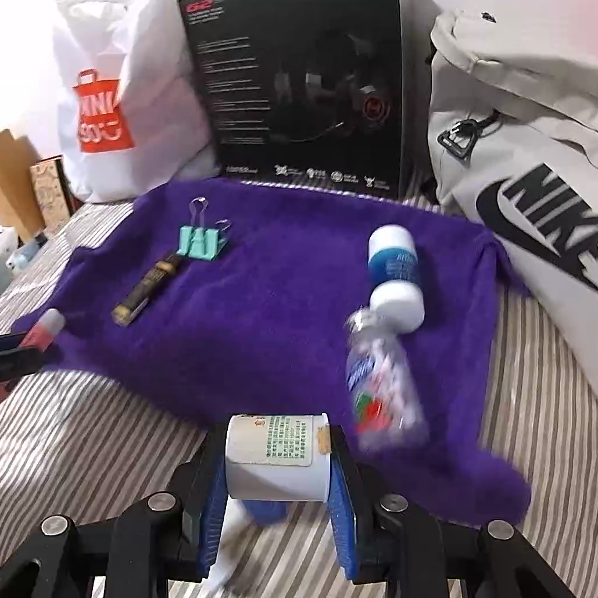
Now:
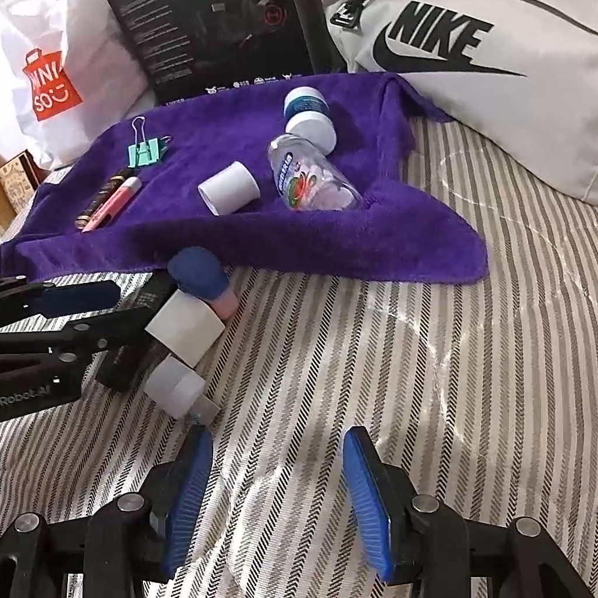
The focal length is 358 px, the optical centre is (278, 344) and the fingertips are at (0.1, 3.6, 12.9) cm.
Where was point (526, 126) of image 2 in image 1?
out of view
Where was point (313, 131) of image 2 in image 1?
[399, 312]
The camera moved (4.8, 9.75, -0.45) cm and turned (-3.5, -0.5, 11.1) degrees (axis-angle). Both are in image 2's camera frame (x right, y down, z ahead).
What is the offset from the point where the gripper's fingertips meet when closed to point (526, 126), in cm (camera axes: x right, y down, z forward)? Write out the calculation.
Same point in image 1: out of view, so can't triangulate
Depth ≈ 15.7 cm
Right of the camera ≈ 15.9 cm
Down from the camera ≈ -14.0 cm
Offset = (right, down, depth) - fingertips = (15.9, -14.0, 15.7) - (0.1, 3.6, 12.9) = (15.8, -17.6, 2.8) cm
Is that point where the fingertips would close? no
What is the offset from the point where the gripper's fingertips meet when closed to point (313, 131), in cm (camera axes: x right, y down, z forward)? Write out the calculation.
Same point in image 1: (399, 312)
Lens distortion: too large to triangulate
Depth ≈ 21.4 cm
Right of the camera ≈ 2.4 cm
Down from the camera ≈ -14.6 cm
Offset = (right, down, depth) - fingertips = (2.4, -14.6, 21.4) - (0.1, 3.6, 12.9) = (2.3, -18.2, 8.5) cm
Is that point where the fingertips would close? no
